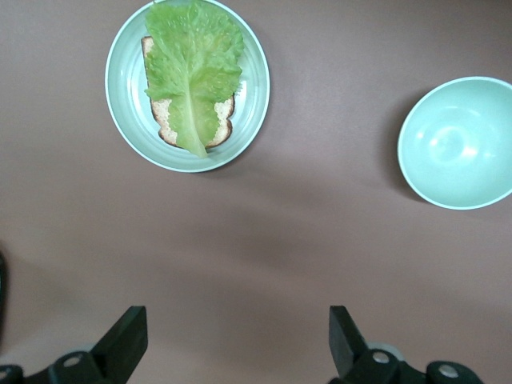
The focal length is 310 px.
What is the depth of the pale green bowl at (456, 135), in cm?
32.0
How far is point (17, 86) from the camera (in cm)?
40.5
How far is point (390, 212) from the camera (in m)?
0.39
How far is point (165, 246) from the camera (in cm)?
43.0
